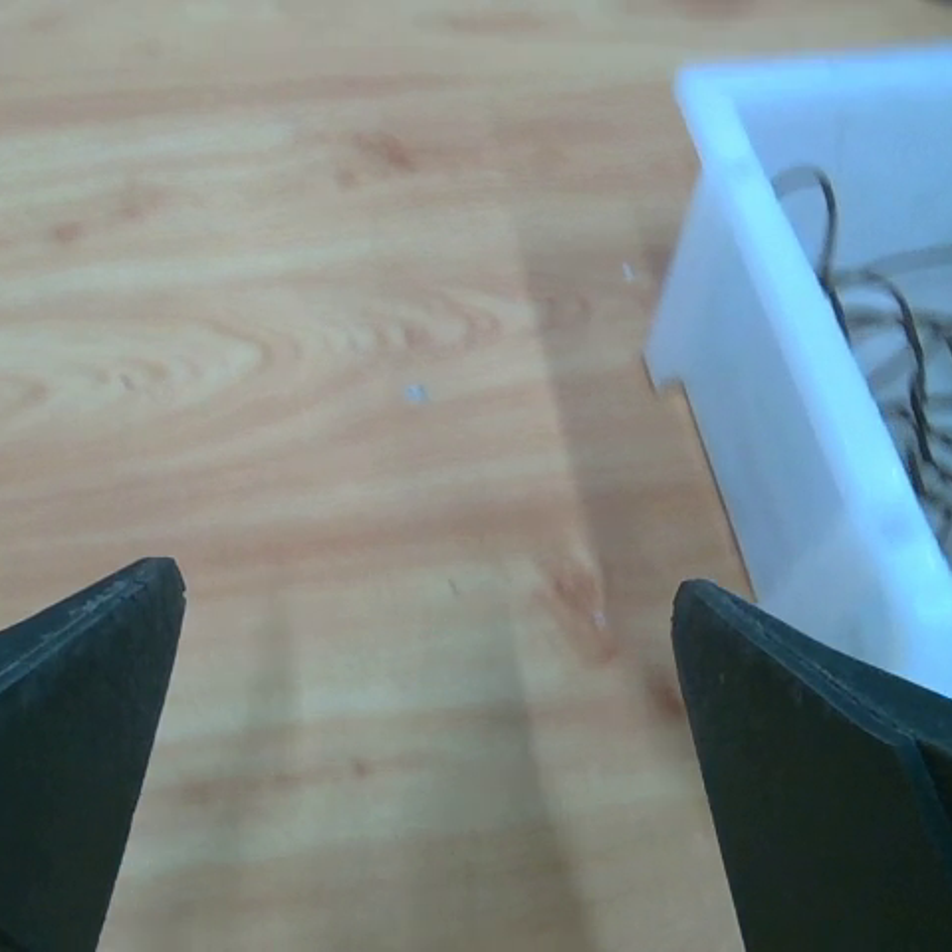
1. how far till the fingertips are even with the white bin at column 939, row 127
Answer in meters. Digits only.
0.127
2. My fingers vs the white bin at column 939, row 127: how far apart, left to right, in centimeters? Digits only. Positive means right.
+12.6
